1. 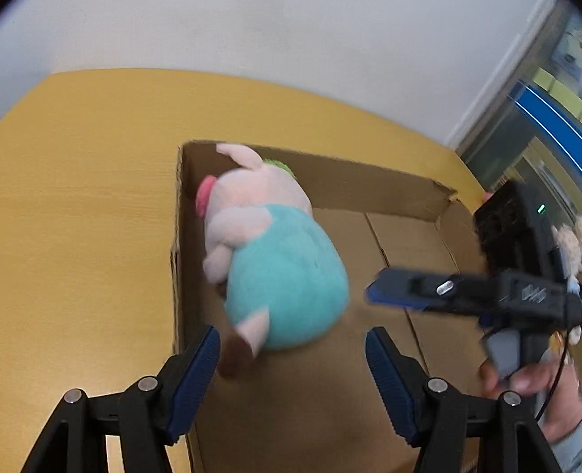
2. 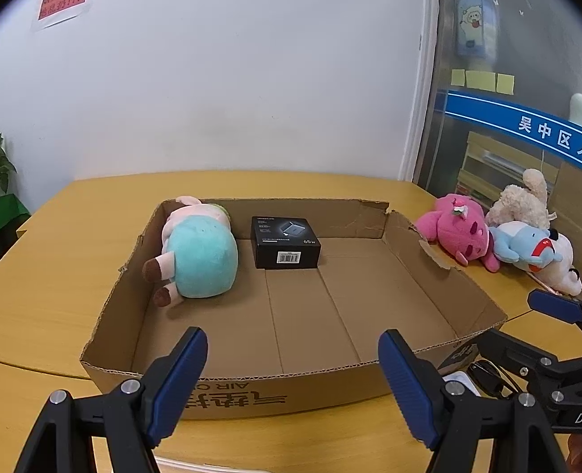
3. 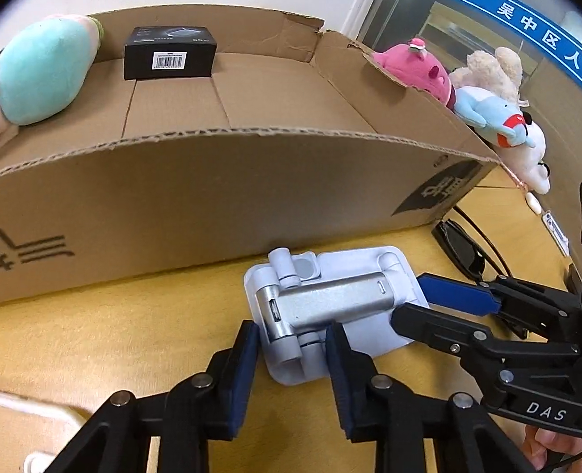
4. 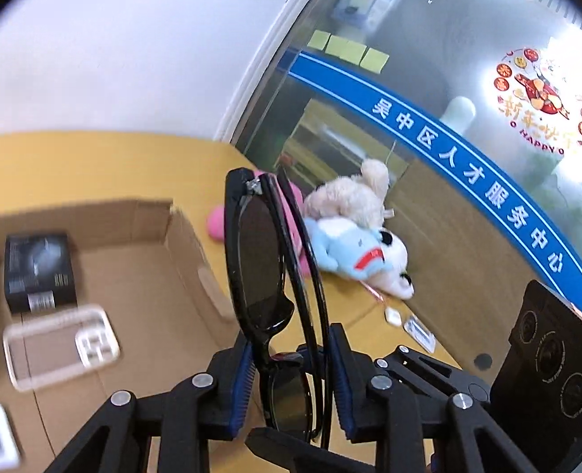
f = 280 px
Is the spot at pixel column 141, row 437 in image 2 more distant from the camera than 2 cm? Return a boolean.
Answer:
True
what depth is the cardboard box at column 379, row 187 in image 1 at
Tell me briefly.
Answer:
That's 34.7 cm.
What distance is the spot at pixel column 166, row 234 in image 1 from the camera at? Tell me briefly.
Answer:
Close to 25.4 cm.
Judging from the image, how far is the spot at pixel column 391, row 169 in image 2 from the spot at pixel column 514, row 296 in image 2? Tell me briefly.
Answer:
Close to 75.3 cm.
